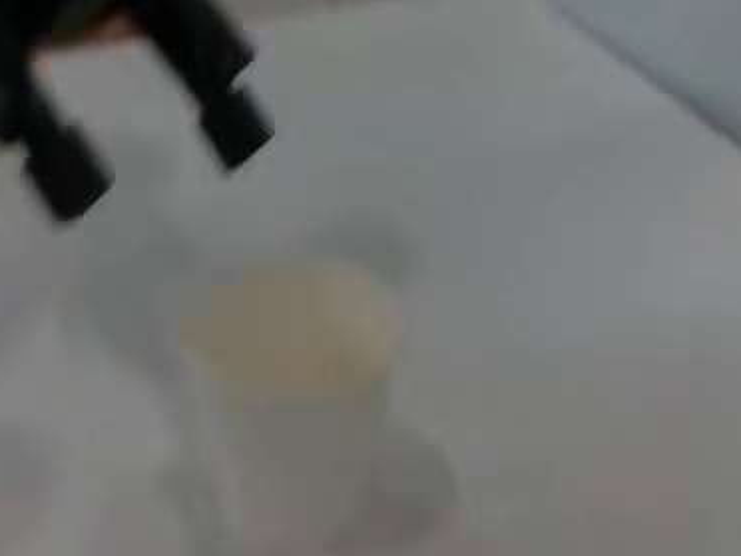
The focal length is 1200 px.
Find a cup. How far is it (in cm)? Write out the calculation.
Pixel: (291, 347)
Edge pixels: (282, 265), (325, 545)
Size in pixels = sqrt((325 - 282)**2 + (545 - 265)**2) = 283 px
Physical size ~ 9.4 cm
Distance = focal length * physical size / size in pixels = 1200 * 9.4 / 283 = 39.9 cm
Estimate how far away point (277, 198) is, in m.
0.56
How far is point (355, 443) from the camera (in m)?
0.37
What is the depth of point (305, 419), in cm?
35.2
